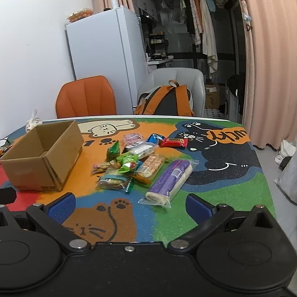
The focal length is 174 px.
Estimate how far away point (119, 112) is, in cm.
142.4
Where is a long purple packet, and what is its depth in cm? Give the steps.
Position in the image: (168, 182)
Edge pixels: (159, 177), (177, 192)
Size in pixels = √((177 − 159)² + (192 − 177)²) = 23 px
Real size ≈ 4.5 cm
Distance = focal length × real size ÷ size in pixels = 174 × 4.5 ÷ 23 = 34.0 cm
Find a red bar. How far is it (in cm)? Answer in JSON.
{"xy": [174, 142], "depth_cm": 46.2}
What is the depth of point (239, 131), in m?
0.495
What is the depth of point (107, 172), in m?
0.390
